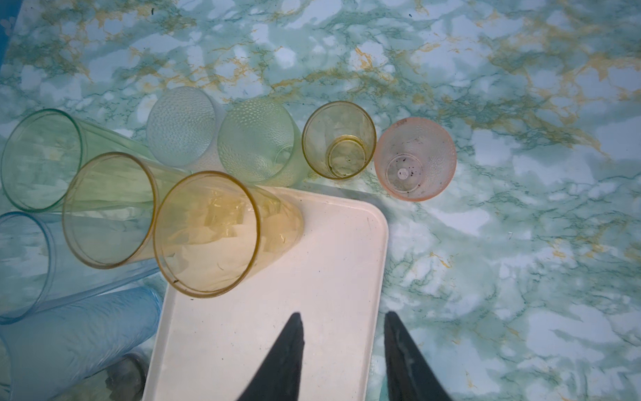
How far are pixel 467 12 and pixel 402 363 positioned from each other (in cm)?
39.6

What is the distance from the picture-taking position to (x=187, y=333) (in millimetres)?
326

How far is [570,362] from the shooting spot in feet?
0.787

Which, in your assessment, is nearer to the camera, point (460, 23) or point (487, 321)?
point (487, 321)

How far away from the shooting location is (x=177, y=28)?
0.370 meters

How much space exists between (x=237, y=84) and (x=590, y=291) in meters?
0.498

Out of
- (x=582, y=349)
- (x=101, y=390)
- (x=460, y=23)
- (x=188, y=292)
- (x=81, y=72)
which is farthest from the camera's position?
(x=81, y=72)

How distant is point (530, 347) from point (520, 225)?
12.4 centimetres

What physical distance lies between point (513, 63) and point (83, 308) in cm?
55.4

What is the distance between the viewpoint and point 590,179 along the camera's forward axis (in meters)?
0.249

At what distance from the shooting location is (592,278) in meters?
0.242

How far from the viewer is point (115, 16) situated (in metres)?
0.392

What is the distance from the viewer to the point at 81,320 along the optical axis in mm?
255

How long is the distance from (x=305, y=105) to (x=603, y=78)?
369 mm

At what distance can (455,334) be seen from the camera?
26.4 centimetres

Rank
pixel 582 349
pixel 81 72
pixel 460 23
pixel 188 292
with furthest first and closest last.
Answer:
pixel 81 72, pixel 460 23, pixel 582 349, pixel 188 292

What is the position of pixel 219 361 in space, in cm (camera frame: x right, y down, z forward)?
(-12.6, 18.9, 31.4)

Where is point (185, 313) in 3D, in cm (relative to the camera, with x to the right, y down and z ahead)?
(-17.8, 13.8, 32.8)

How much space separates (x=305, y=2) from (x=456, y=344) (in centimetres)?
46.3

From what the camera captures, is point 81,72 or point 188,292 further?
point 81,72

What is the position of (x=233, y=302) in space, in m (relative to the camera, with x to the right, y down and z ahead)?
(-0.110, 0.122, 0.316)

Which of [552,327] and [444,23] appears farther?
[444,23]

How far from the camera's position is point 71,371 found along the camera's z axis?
241 mm
